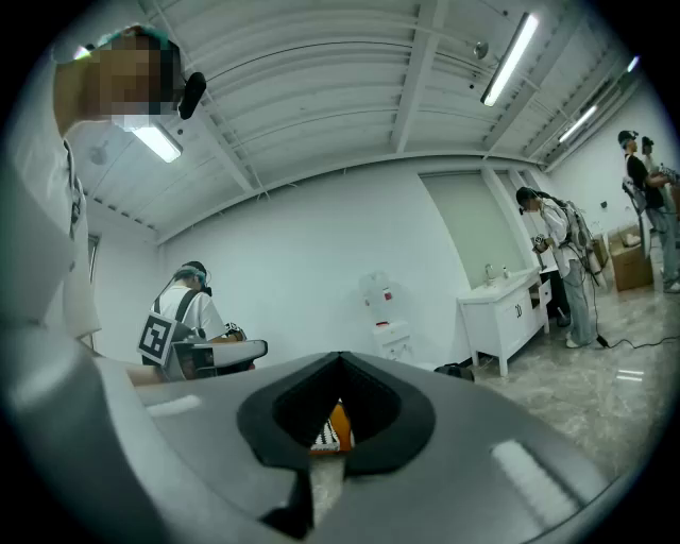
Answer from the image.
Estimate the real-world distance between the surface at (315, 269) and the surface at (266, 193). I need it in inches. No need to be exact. Looks like 44 inches.
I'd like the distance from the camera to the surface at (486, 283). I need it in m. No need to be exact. I'd estimate 1.60 meters.
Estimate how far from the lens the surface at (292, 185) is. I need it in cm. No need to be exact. I'd estimate 184 centimeters.
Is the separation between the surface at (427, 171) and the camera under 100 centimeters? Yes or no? no
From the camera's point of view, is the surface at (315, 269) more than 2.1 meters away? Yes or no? no
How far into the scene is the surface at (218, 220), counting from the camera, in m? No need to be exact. 1.82 meters, roughly.
